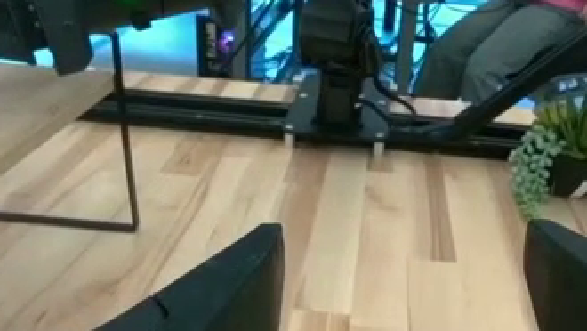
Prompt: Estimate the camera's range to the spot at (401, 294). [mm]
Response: Estimated at 467 mm.

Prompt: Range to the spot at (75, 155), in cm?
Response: 66.6 cm from the camera.

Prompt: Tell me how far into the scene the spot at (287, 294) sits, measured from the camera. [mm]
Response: The spot at (287, 294) sits about 466 mm away.

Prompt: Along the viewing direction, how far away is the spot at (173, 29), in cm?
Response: Close to 379.0 cm.

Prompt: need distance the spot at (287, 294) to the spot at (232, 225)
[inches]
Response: It comes to 4.3 in.

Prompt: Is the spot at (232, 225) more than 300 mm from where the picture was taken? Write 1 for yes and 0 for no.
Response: 1

